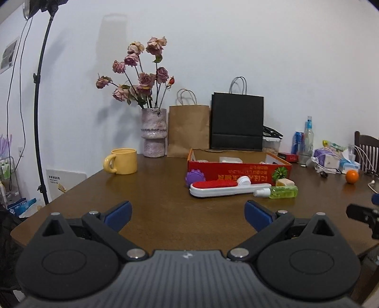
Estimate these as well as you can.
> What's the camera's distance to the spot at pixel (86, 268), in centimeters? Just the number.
4.4
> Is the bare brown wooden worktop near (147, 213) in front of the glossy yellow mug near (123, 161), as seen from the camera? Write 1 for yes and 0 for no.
1
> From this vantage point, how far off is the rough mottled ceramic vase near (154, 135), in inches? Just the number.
32.5
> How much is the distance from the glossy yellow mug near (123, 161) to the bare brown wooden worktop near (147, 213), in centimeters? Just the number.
28.1
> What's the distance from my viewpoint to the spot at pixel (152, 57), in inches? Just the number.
33.8
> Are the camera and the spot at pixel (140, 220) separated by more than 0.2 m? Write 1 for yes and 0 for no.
1
